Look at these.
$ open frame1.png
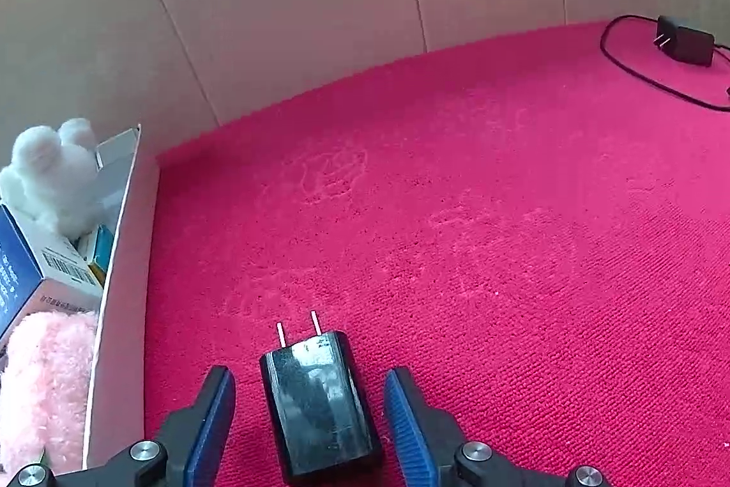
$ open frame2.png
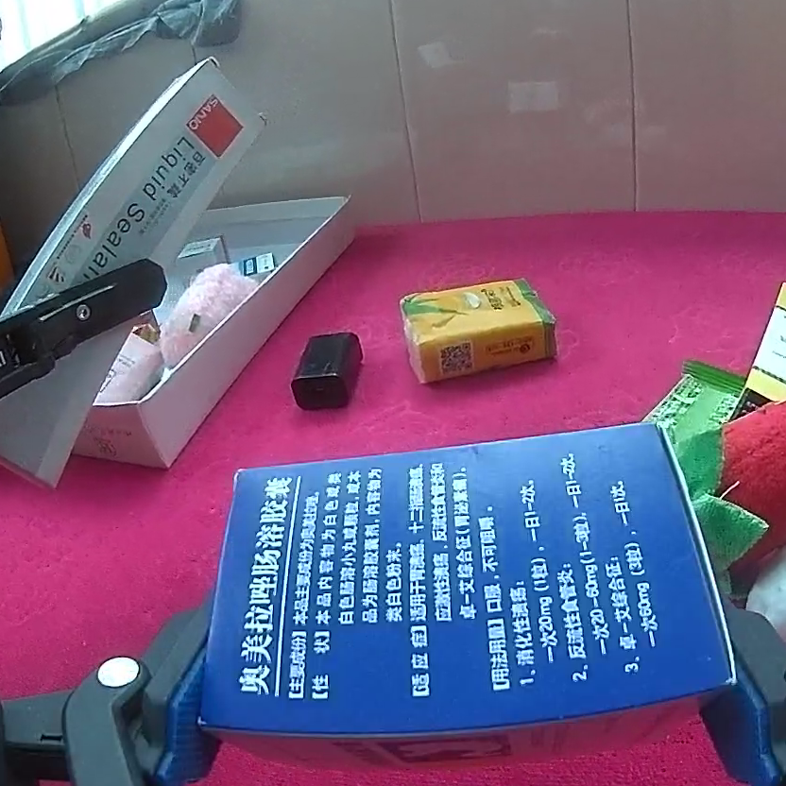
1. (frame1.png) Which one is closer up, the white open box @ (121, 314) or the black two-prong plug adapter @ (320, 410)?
black two-prong plug adapter
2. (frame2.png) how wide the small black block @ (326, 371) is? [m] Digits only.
0.033
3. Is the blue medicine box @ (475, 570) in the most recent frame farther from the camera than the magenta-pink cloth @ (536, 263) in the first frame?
No.
